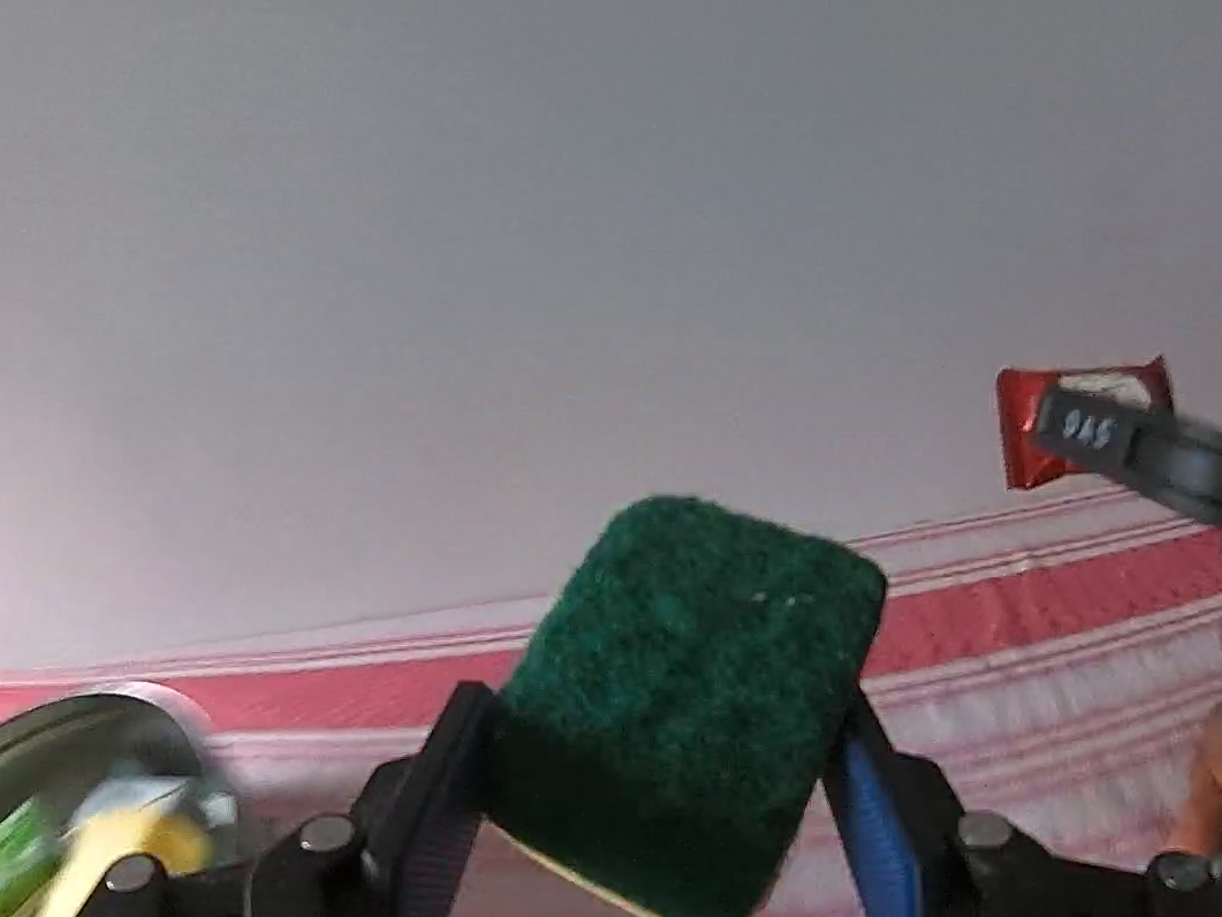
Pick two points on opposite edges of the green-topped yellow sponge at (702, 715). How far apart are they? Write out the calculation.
True span ≈ 4.9 cm
Edges: (531, 640), (820, 767)
Span in pixels = sqrt((820 - 531)^2 + (767 - 640)^2) = 316 px
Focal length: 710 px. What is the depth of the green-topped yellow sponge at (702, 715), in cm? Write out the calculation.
Depth = focal length * true span / span in pixels = 710 * 4.9 / 316 = 11.0 cm
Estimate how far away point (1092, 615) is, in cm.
30.7
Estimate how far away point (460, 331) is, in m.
0.326
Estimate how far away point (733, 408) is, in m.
0.348
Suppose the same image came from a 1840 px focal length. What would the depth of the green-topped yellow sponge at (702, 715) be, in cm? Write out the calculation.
Depth = focal length * true span / span in pixels = 1840 * 4.9 / 316 = 28.5 cm
